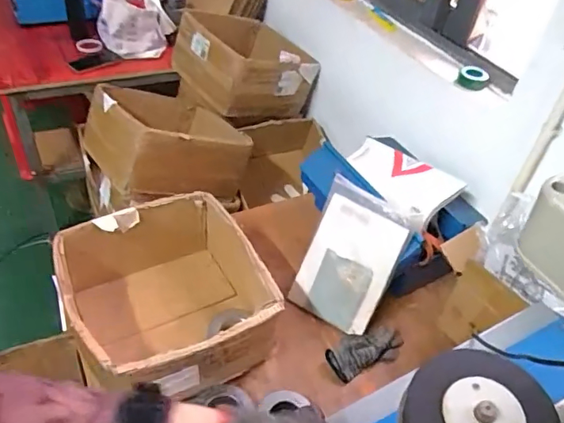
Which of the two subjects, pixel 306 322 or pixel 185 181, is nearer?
pixel 306 322

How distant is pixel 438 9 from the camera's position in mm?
1215

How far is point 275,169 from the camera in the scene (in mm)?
1634

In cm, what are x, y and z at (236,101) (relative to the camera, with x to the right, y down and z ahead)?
(-12.5, -30.0, 136.9)

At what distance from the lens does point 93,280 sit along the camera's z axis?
1.005 m

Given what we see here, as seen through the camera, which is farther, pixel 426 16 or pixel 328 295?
pixel 426 16

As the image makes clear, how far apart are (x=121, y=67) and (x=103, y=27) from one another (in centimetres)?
13.9

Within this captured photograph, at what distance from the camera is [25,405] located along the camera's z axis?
333mm

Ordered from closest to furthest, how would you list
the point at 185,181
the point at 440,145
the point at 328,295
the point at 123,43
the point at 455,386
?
the point at 455,386, the point at 328,295, the point at 185,181, the point at 440,145, the point at 123,43

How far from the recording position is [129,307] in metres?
1.054

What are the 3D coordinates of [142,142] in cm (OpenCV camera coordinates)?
(-30.5, -15.1, 109.1)

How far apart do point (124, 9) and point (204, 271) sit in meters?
0.949

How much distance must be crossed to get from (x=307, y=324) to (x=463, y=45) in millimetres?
748

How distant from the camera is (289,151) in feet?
5.287

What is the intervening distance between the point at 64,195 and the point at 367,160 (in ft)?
4.710

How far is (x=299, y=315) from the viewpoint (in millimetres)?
1036

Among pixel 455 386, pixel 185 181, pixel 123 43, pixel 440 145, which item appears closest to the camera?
pixel 455 386

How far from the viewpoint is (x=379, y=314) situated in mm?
1108

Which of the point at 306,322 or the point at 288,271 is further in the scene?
the point at 288,271

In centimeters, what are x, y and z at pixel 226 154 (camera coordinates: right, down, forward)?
(-13.3, -13.6, 118.8)

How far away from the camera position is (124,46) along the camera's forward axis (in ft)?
5.521

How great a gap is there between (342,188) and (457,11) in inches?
21.33

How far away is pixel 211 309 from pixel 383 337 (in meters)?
0.347
